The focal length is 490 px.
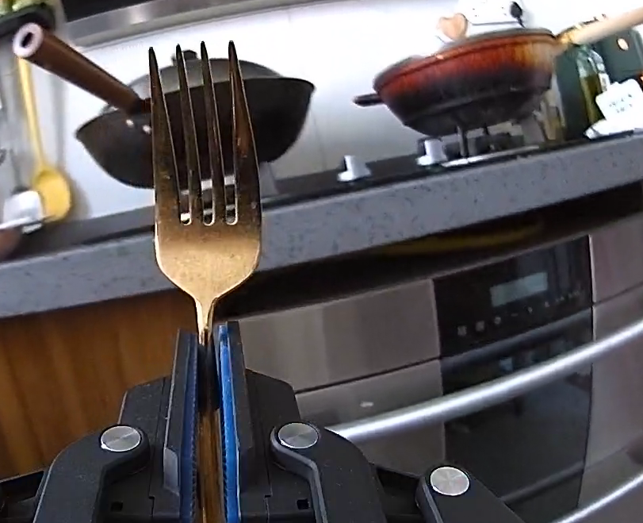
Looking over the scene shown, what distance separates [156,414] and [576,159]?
0.455 meters

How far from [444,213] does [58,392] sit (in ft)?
1.227

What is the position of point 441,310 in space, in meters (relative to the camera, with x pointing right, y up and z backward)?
(0.111, -0.045, -0.441)

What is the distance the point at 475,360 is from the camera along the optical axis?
45.3 cm

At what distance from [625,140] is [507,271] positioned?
0.645 ft

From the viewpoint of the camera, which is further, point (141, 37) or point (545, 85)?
point (141, 37)

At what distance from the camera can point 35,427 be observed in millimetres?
387

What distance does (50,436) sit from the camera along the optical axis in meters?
0.390

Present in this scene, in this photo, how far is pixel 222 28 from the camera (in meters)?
0.919

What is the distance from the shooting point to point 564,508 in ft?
1.683

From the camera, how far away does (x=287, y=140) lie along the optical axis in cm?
68.3

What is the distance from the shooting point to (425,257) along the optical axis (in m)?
0.494

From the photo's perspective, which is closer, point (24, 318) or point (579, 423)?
point (24, 318)

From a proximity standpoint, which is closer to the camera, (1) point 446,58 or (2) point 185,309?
(2) point 185,309

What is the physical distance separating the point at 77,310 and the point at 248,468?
0.363m

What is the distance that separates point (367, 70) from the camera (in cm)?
97.7

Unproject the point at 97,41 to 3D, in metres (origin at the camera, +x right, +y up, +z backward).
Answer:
(-0.449, 0.457, -0.859)
